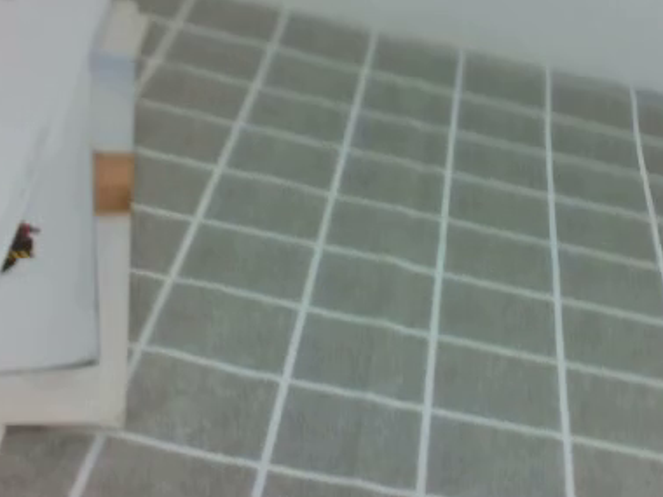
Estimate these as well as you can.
Which of the surface at <433, 171> and the surface at <302, 297> is the camera farther from? Tell me briefly.
Answer: Probably the surface at <433, 171>.
How far is the surface at <412, 232> from where the picture was taken? Give it in mm. Tell me briefly.
Answer: Roughly 434 mm from the viewpoint.
Looking at this photo, would you say the surface at <215, 75> is nearer to the camera than the surface at <129, 257>? Write 1 for yes and 0 for no.
Answer: 0
Looking at this photo, what's the depth of the surface at <215, 213>? Give it in mm. Answer in a sentence.
Answer: It's 418 mm away.
Report the depth value at the surface at <81, 61>. Give it in mm. Answer in a sentence.
Answer: I'd say 471 mm.
If you stretched a string from the surface at <215, 75> straight to the surface at <412, 232>, how long would it be? Give it in mm. Answer in a sentence.
Answer: I'd say 133 mm.
